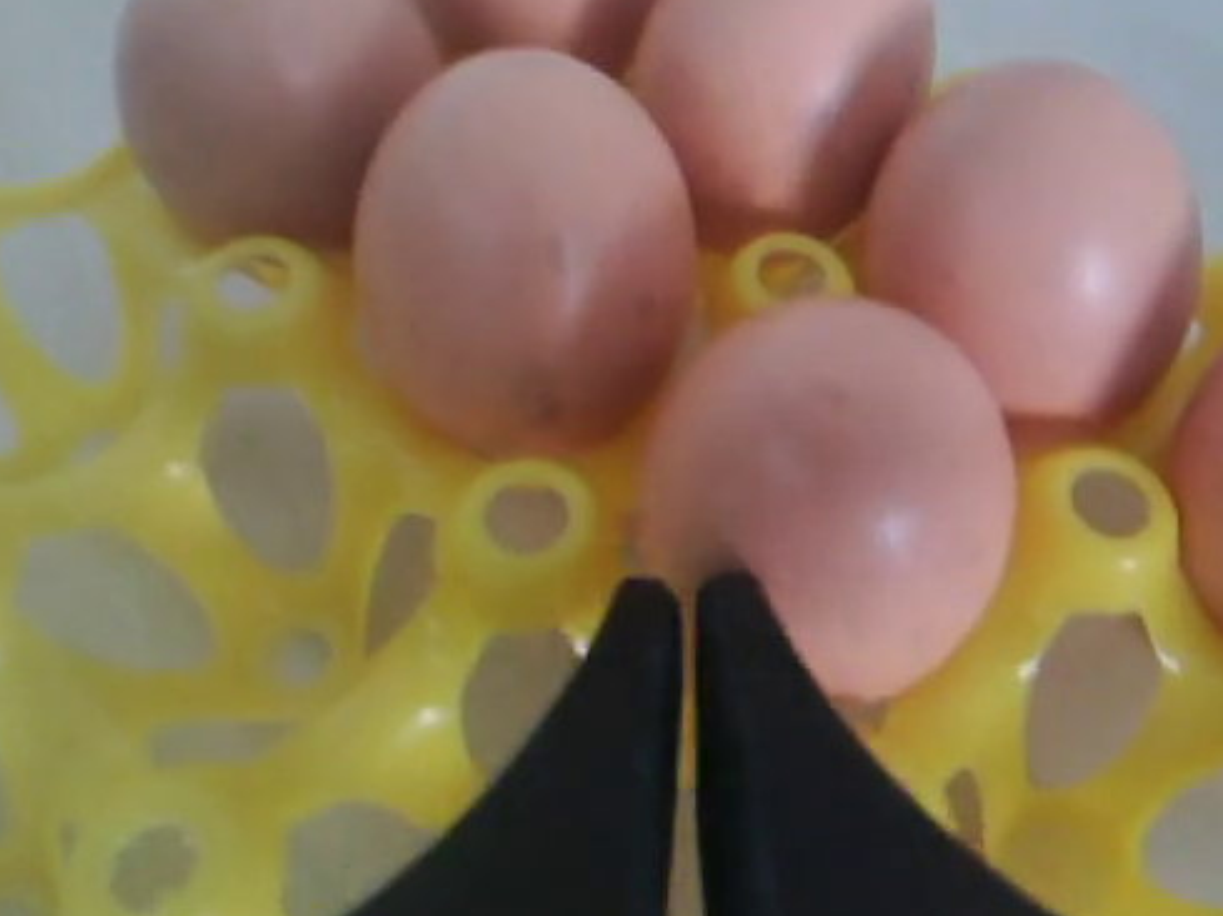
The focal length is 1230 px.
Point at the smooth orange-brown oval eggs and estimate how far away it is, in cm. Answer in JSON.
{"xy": [824, 491], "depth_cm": 12.7}
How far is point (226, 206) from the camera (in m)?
0.164
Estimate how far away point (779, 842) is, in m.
0.074
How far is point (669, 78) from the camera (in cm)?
17.1
